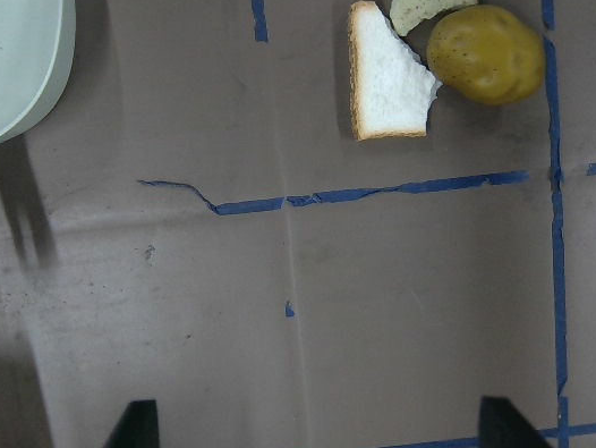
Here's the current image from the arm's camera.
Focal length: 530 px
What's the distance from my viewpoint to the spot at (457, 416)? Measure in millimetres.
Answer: 485 millimetres.
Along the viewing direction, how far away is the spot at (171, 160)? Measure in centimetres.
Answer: 44.4 centimetres.
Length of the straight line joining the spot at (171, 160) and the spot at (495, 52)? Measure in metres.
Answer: 0.267 metres.
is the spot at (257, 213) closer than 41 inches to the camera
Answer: Yep.
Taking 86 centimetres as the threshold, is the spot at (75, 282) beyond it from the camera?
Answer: Nope.
